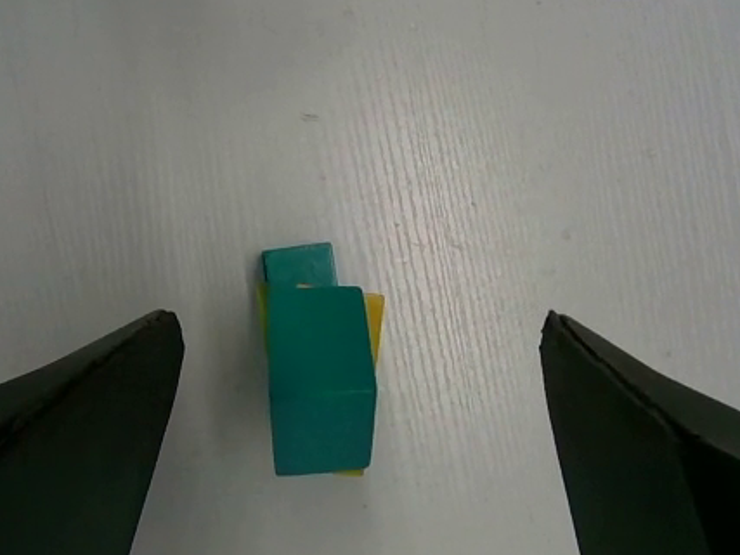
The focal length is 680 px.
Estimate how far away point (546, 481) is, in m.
0.290
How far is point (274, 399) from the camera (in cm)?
15.8
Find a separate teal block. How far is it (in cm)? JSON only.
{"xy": [305, 262], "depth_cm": 24.4}
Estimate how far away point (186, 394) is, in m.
0.271
